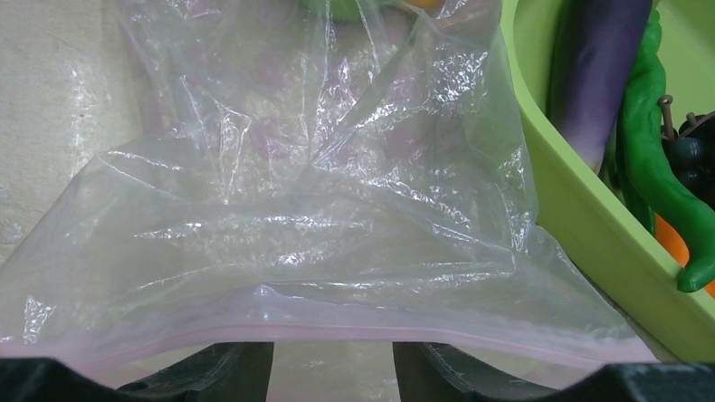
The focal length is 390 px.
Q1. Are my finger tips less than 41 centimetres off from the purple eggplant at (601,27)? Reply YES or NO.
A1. YES

